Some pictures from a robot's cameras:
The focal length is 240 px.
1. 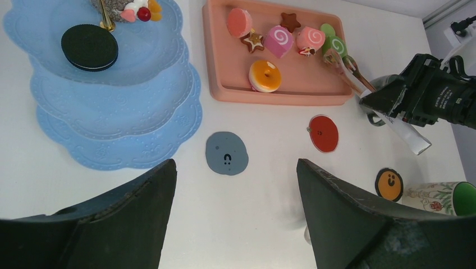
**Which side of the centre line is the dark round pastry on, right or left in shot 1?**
left

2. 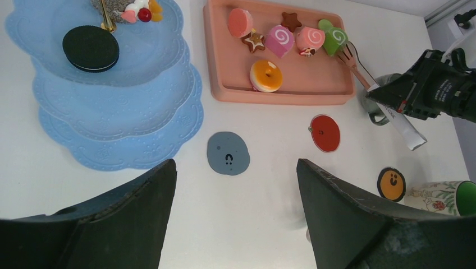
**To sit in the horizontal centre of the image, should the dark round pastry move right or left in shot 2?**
right

